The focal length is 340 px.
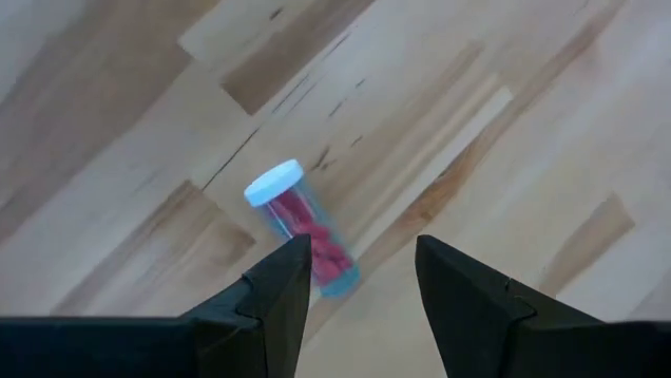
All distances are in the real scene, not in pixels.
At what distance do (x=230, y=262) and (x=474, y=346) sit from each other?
11.9cm

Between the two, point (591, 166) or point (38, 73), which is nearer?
point (38, 73)

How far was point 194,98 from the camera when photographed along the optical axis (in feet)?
0.484

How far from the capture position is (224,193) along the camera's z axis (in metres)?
0.156

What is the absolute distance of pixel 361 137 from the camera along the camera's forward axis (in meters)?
0.168

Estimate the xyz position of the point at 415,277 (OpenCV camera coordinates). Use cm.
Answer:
(4.3, 4.8, 18.6)

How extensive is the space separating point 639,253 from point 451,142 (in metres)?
0.166

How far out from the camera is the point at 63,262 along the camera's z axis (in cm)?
14.4

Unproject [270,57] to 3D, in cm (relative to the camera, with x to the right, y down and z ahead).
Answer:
(-2.9, -5.9, 15.3)

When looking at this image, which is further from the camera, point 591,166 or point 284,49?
point 591,166

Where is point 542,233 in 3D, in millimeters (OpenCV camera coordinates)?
(125, 27, 203)

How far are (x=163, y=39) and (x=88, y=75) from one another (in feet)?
0.107

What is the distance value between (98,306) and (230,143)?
0.092m

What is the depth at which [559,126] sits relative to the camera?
19.6 centimetres

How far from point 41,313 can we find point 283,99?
0.138 meters

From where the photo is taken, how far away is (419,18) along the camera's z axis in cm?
16.8

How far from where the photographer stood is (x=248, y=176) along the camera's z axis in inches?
6.21

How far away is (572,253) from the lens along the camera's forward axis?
0.694 ft

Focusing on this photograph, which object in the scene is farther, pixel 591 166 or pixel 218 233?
pixel 591 166

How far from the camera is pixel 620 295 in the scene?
0.744ft

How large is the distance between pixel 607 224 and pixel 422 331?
0.140m
